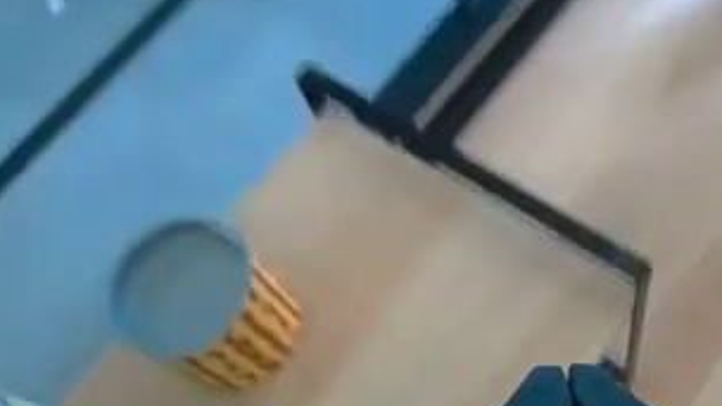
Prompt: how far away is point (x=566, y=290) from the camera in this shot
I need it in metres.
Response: 0.342

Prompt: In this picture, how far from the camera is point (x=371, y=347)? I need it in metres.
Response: 0.357

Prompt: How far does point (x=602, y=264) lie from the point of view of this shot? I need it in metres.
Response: 0.340

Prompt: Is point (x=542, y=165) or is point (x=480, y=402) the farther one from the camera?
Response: point (x=542, y=165)

